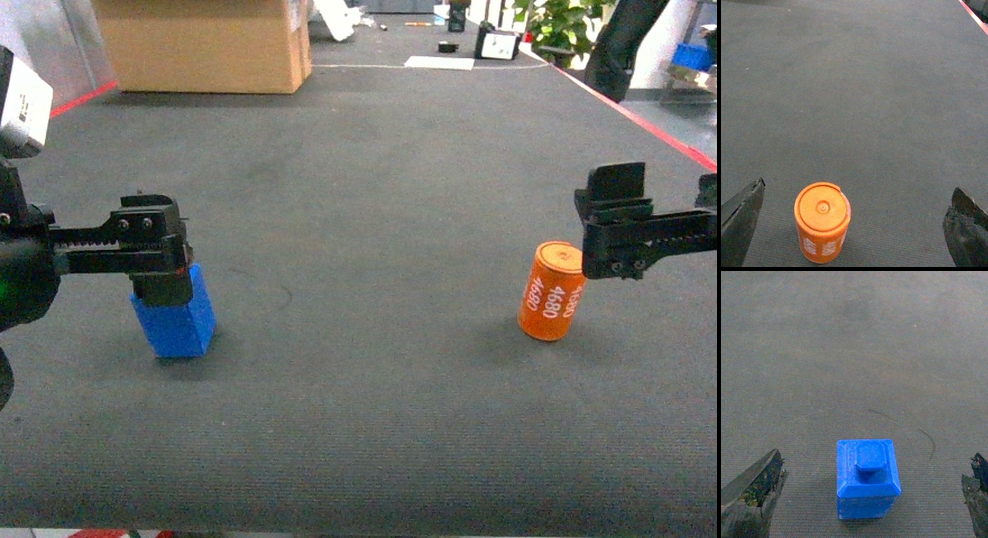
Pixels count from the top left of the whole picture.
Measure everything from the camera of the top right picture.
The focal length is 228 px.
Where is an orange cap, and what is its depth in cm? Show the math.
Position in the image: (822, 221)
Edge pixels: (797, 227), (850, 217)
Span in pixels = √((850 − 797)² + (227 − 217)²) = 54 px
Actual span ≈ 4.2 cm
Depth = focal length × actual span ÷ span in pixels = 228 × 4.2 ÷ 54 = 17.7 cm
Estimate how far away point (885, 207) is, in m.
0.268
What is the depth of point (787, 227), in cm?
24.4
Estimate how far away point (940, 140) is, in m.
0.359
